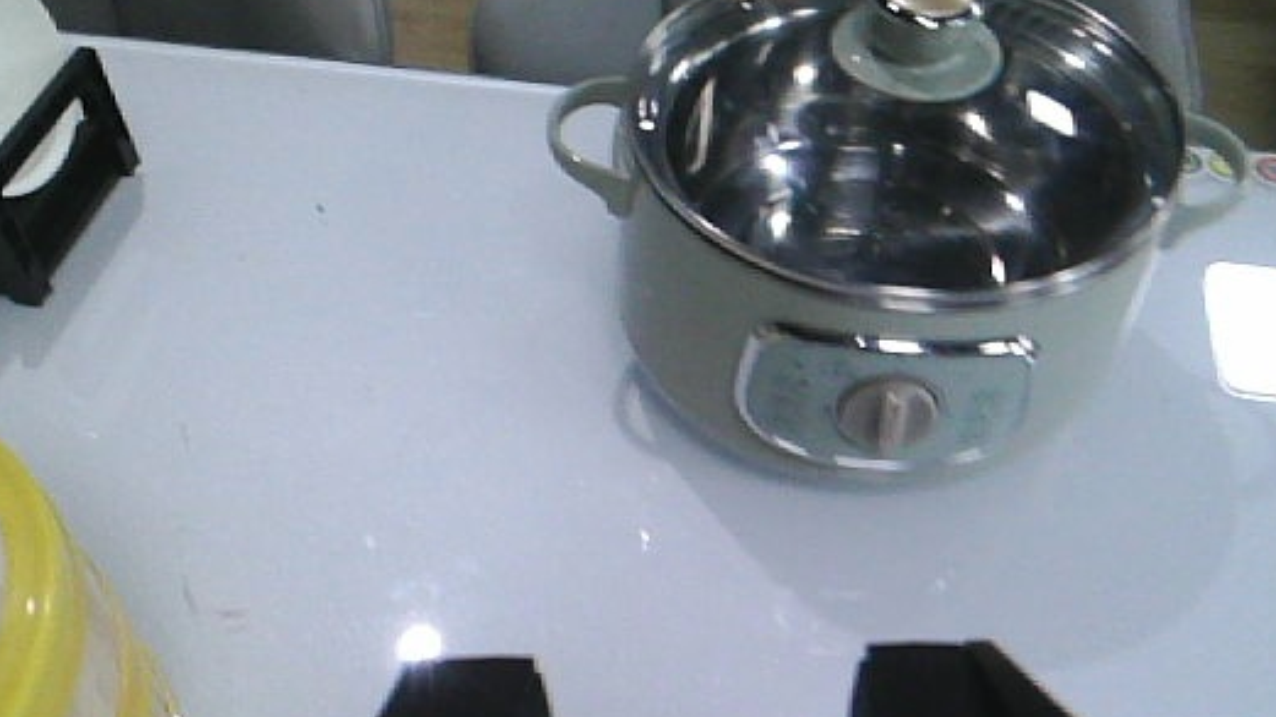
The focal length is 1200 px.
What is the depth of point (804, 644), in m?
0.514
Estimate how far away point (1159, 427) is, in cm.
59.7
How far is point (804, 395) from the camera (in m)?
0.486
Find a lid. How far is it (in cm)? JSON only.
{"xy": [880, 89], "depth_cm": 48.6}
